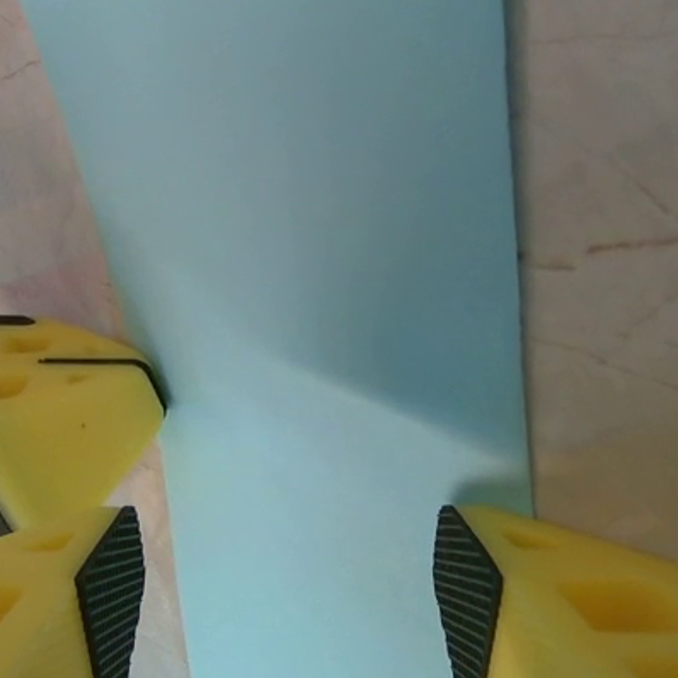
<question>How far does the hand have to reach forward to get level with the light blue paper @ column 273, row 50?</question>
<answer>~0.9in</answer>
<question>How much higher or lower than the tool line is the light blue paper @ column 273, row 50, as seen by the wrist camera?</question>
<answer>Up: 2.4in</answer>
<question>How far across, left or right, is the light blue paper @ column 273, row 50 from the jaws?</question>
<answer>Left: 0.1in</answer>
